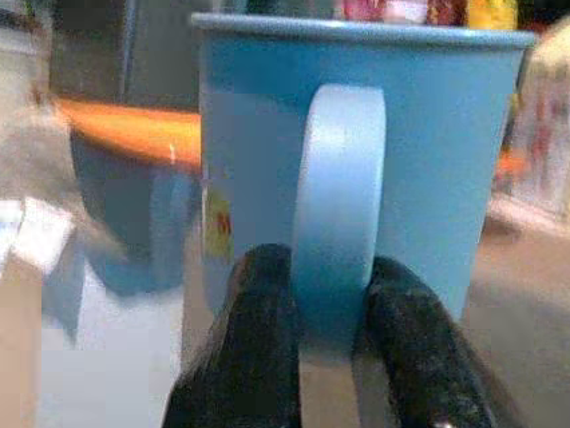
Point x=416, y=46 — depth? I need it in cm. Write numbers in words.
ten centimetres
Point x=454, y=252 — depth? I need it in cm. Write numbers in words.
thirteen centimetres
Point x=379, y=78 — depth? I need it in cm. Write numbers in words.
ten centimetres
